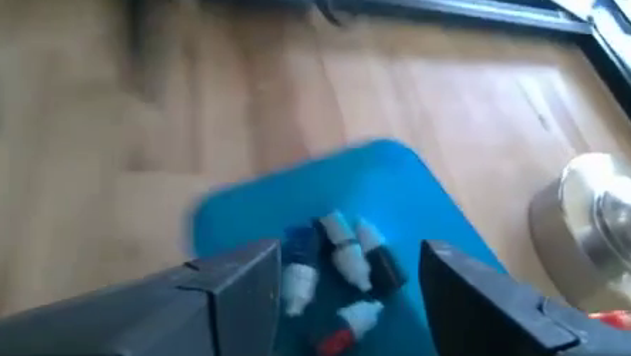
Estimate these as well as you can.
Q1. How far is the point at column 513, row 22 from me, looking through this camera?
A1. The depth is 464 mm.

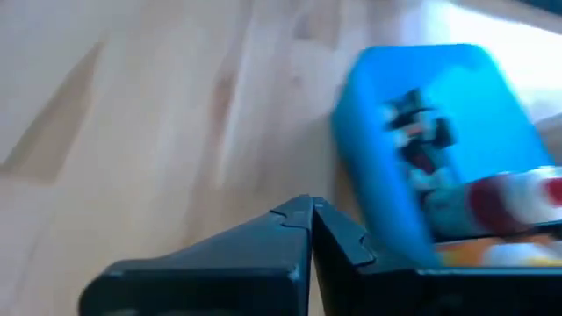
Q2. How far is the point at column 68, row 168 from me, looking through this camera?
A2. The depth is 182 mm.

